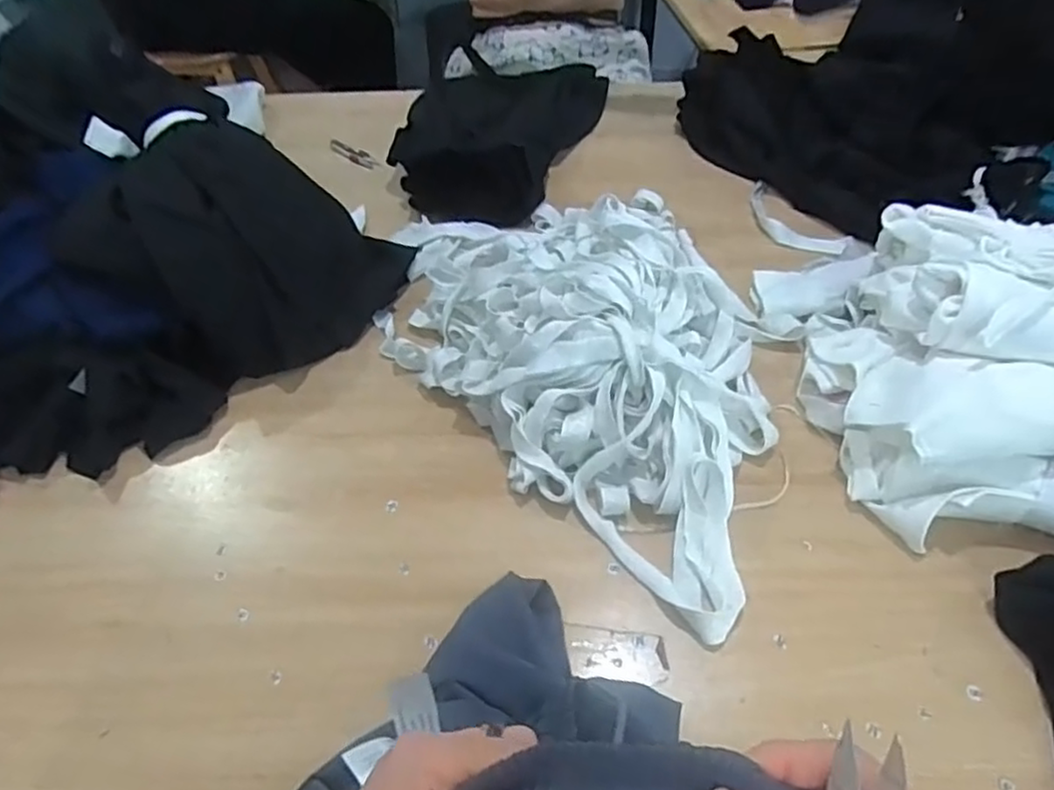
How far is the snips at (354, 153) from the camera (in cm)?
103.5
